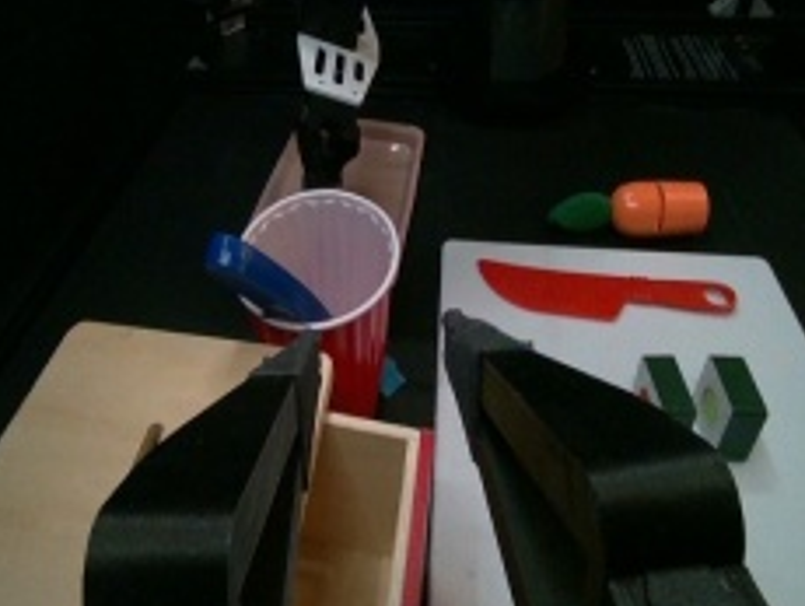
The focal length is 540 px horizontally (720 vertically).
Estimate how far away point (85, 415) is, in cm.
24.0
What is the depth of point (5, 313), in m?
0.419
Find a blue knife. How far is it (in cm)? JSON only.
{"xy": [239, 271], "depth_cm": 23.6}
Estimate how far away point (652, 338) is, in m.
0.390
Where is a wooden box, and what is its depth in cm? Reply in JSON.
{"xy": [50, 506], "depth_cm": 21.3}
